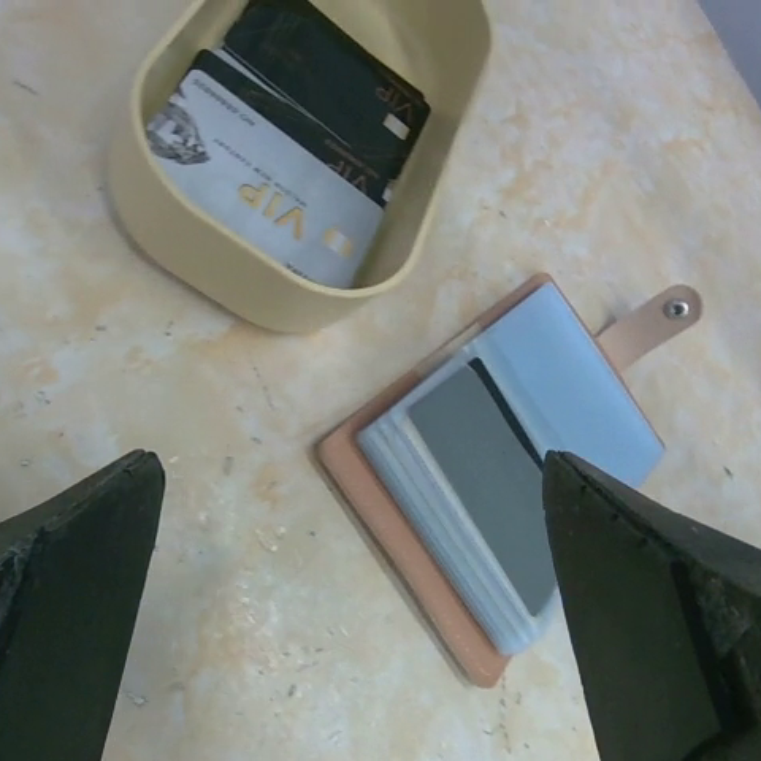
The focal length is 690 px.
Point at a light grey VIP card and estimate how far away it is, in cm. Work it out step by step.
Position in the image: (256, 181)
Endpoints: (162, 109), (361, 261)
Apparent size = √((361 - 162)² + (261 - 109)²) = 250 px
True size ≈ 8.5 cm
Distance from the camera = focal length · true size / apparent size = 690 · 8.5 / 250 = 23.5 cm
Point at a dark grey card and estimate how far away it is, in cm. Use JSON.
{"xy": [462, 416], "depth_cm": 25.2}
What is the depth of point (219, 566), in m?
0.208
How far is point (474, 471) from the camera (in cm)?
24.5
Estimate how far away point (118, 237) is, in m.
0.224
